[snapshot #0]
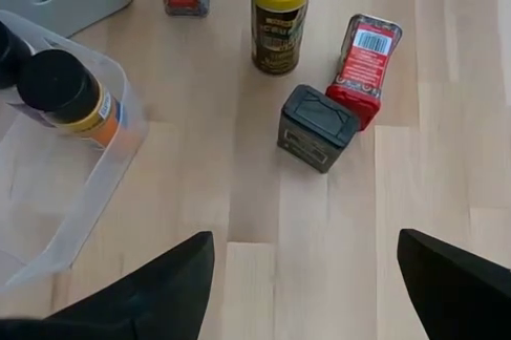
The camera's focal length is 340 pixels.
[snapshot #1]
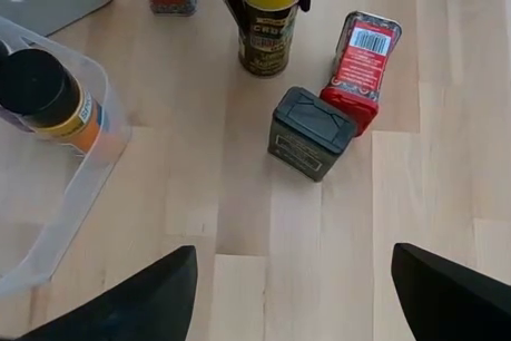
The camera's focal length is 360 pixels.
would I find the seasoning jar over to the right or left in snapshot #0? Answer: Left
